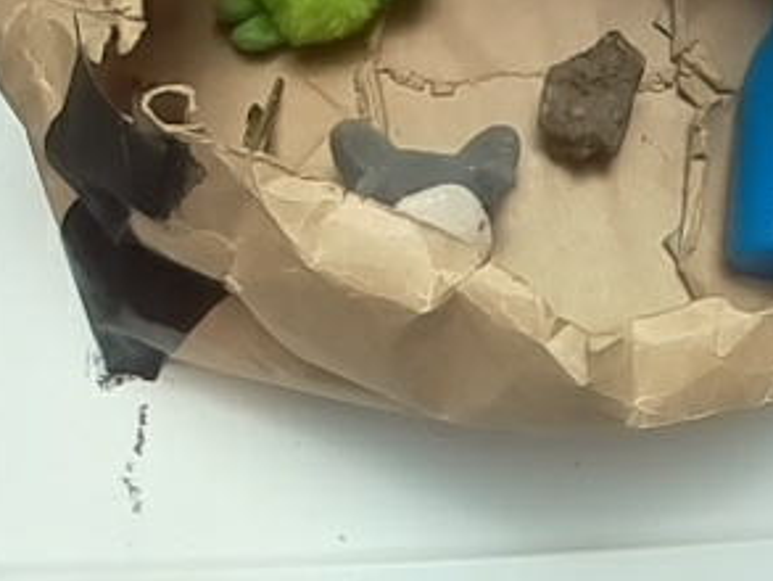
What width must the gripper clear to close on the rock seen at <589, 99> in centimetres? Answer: That'd be about 2.9 centimeters.
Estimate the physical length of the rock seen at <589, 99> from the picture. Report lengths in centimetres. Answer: 4.1 centimeters.
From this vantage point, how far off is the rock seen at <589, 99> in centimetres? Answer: Looks like 27.6 centimeters.
